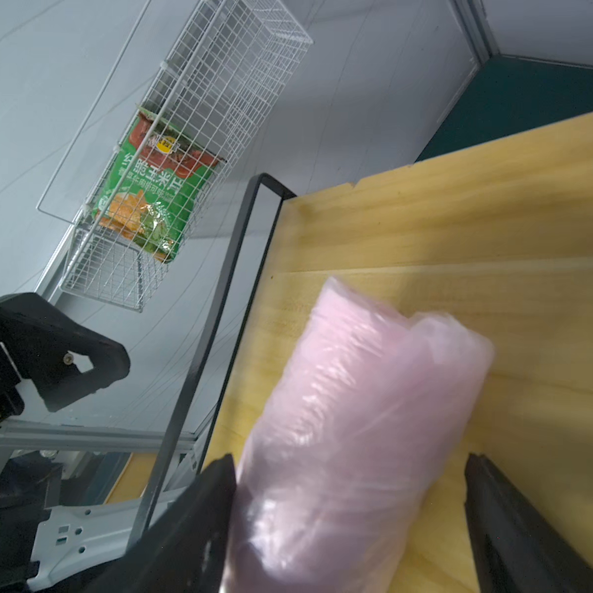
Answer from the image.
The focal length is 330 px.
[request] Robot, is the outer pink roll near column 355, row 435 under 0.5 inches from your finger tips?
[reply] no
